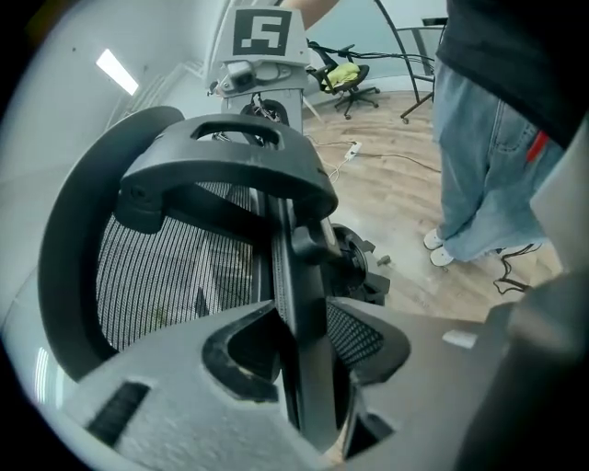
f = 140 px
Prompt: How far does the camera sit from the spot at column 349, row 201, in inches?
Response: 46 in

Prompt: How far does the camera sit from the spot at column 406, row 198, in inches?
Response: 34 in

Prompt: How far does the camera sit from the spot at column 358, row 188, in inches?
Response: 45 in

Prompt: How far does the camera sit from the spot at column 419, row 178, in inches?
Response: 32 in

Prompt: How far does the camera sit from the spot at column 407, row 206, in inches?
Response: 33 in

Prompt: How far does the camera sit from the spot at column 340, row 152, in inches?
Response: 55 in

